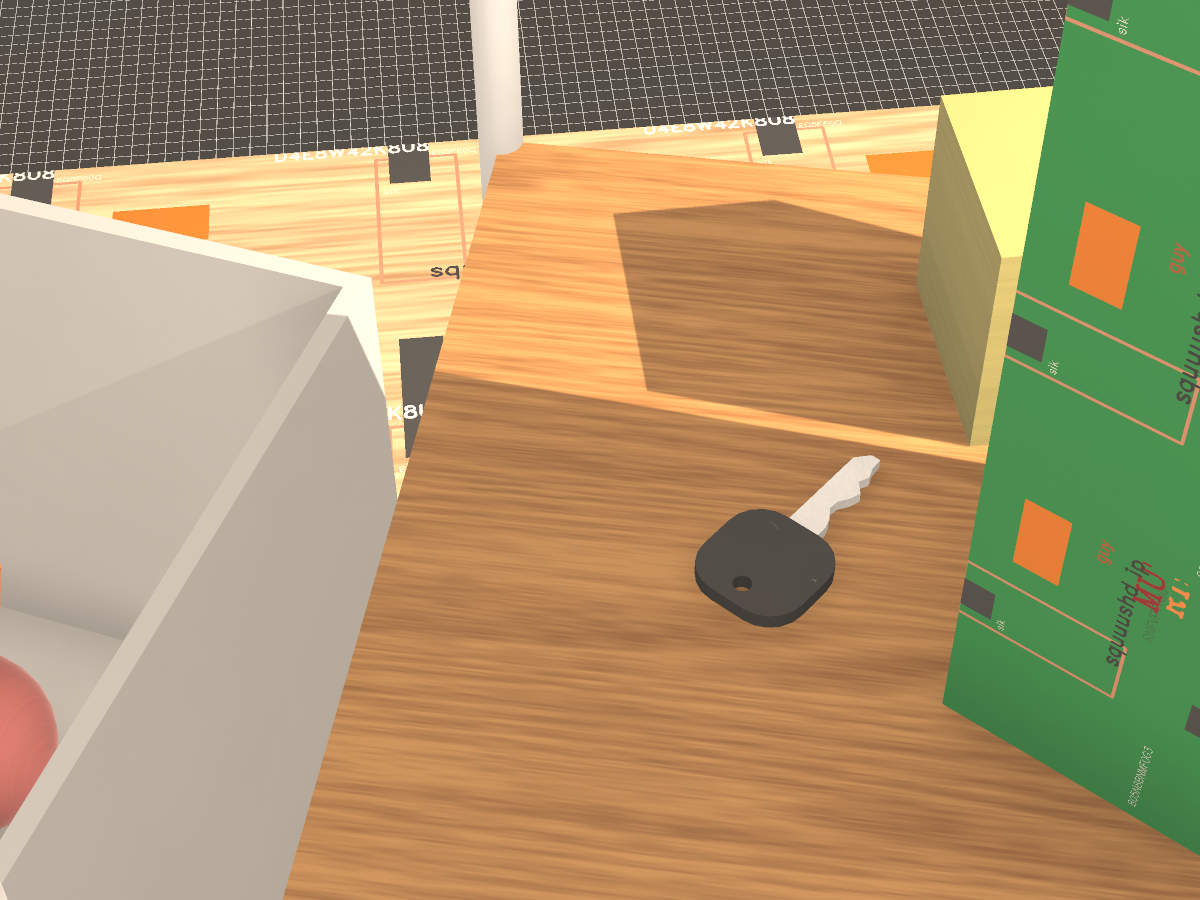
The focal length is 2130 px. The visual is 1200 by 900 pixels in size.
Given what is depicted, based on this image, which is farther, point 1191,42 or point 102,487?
point 102,487

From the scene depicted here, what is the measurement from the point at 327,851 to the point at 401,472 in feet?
1.642

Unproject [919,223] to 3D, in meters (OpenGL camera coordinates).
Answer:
(0.076, 0.054, -0.506)

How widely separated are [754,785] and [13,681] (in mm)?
412

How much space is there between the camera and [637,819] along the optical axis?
1.289 feet

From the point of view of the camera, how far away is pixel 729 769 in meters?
0.400

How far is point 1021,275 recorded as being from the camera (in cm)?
32.8

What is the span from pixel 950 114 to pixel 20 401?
398mm

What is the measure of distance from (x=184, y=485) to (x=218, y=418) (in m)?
0.044

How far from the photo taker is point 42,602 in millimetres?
821

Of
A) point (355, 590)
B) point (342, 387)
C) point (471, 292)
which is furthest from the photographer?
point (355, 590)

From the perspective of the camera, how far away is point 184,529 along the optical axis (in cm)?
75.5

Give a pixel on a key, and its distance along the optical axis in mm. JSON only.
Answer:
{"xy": [779, 553], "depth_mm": 432}

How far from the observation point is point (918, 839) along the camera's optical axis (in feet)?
1.277

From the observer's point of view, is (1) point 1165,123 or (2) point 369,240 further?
(2) point 369,240

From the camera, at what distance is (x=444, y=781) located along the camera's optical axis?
15.71 inches

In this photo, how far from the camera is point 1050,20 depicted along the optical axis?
7.670 ft

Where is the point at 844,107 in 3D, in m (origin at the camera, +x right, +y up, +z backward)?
(0.256, 0.359, -2.237)
